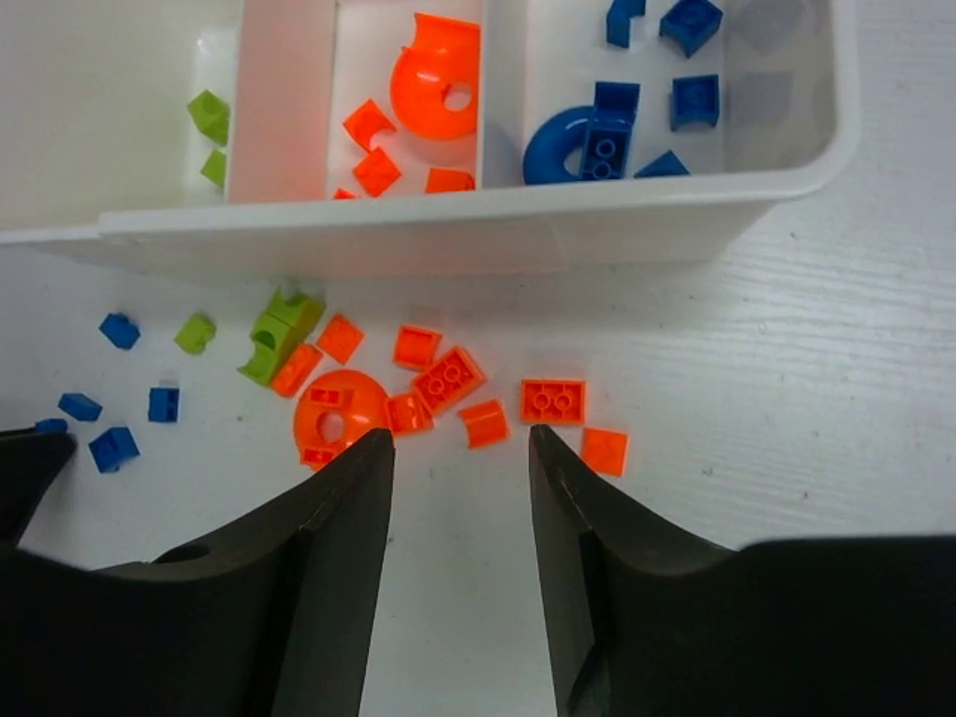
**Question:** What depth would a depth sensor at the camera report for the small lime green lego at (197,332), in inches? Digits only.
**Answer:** 10.4

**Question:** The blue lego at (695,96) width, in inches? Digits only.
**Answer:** 0.7

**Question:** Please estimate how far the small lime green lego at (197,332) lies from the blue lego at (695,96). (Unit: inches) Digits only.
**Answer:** 9.0

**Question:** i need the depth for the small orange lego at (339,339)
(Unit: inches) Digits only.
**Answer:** 9.9

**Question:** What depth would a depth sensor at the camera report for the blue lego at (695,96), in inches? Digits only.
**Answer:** 8.4

